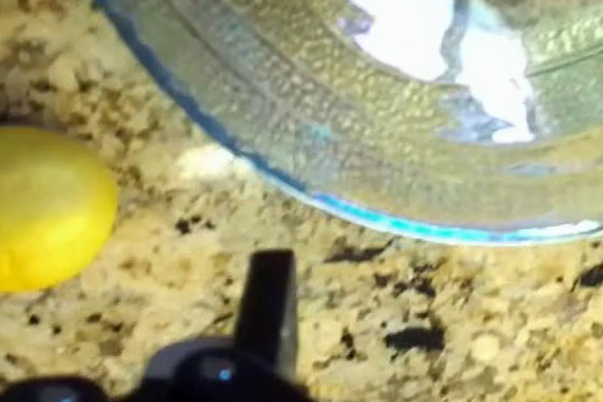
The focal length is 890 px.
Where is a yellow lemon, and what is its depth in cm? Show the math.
Position in the image: (10, 193)
Edges: (9, 127), (9, 291)
Size in pixels = 291 − 127 = 164 px
True size ≈ 5.5 cm
Distance = focal length × true size ÷ size in pixels = 890 × 5.5 ÷ 164 = 29.8 cm
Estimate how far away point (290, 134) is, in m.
0.26
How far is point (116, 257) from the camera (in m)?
0.37
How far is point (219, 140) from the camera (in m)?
0.23
